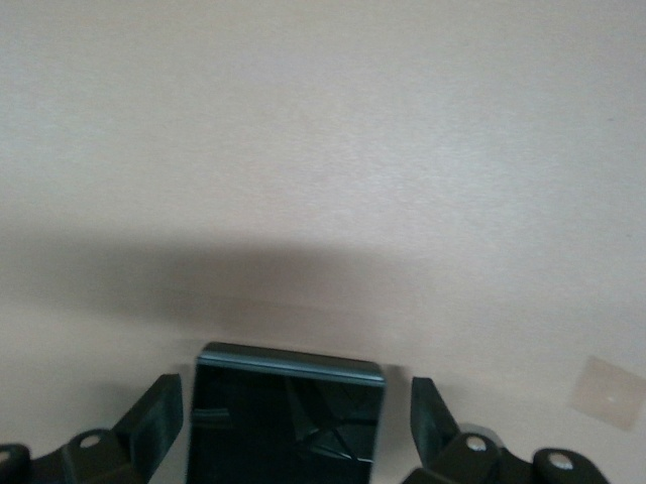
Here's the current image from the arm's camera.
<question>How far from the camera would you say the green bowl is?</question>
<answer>Green bowl not found</answer>
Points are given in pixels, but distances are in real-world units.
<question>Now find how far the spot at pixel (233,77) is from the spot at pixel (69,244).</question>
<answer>9.7 cm</answer>
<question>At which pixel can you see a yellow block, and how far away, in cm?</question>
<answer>Not in the image</answer>
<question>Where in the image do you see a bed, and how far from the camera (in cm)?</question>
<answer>Not found</answer>
